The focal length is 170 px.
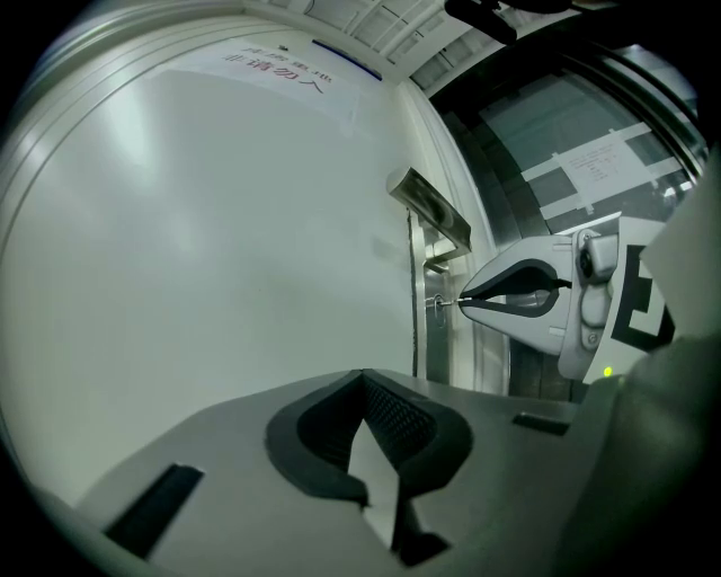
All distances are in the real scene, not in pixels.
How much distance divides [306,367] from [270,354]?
0.086 ft

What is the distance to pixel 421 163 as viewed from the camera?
0.970 ft

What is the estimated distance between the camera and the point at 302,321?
112 millimetres

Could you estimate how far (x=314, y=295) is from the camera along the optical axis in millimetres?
121

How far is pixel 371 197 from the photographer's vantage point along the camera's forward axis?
7.08 inches

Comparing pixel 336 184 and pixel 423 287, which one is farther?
pixel 423 287

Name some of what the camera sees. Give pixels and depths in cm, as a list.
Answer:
- thin key (450, 303): 19.9 cm

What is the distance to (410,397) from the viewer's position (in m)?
0.070

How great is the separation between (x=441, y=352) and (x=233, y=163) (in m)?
0.273

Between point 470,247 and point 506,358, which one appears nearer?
point 470,247

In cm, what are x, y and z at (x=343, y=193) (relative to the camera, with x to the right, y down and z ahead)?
(-1.9, -9.5, 15.7)

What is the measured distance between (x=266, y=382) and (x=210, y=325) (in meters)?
0.049

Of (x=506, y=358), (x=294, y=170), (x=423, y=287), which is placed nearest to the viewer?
(x=294, y=170)

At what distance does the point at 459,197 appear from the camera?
0.269 m

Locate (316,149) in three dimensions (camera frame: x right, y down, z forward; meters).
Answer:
(-0.048, -0.147, 0.148)

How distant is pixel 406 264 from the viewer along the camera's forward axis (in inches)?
7.49

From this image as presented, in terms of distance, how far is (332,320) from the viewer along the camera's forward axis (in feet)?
0.412

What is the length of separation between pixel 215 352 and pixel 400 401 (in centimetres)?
10.4
